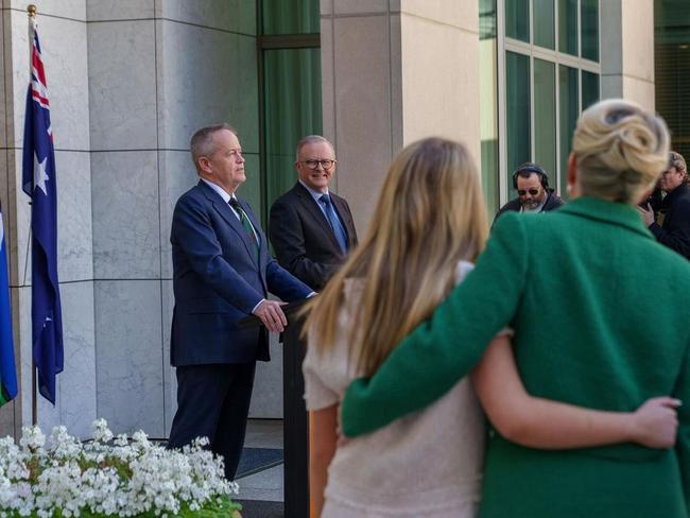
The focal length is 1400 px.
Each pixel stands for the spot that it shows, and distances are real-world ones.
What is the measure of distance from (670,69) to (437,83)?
10127 mm

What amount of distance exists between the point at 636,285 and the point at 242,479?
6.00 meters

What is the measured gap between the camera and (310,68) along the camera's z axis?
11.4 meters

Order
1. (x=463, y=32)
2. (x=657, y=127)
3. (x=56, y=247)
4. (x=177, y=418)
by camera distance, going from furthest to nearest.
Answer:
(x=463, y=32)
(x=56, y=247)
(x=177, y=418)
(x=657, y=127)

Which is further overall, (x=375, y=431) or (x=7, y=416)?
(x=7, y=416)

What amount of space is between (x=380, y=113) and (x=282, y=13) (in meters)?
1.84

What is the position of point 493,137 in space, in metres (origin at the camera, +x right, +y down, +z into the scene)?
(1.37, -1.12, 12.94)

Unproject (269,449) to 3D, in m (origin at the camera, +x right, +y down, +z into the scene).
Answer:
(-0.53, 1.33, 9.76)

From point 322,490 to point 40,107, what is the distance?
5324 mm

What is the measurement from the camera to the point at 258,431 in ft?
34.8

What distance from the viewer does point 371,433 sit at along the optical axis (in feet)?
9.77

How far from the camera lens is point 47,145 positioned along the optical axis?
320 inches

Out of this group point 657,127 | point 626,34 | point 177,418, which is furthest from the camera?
point 626,34

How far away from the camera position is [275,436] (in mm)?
10367

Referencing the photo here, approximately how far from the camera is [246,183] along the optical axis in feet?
36.9

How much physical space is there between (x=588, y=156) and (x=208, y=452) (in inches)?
126

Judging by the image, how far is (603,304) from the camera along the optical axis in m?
2.82

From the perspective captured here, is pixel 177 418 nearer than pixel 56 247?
Yes

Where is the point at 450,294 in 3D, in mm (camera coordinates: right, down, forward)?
(216, 73, 2857)

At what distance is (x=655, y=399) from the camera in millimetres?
2826

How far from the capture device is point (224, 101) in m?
10.7

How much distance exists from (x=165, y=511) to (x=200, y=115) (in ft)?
17.8

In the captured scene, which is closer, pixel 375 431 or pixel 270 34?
pixel 375 431
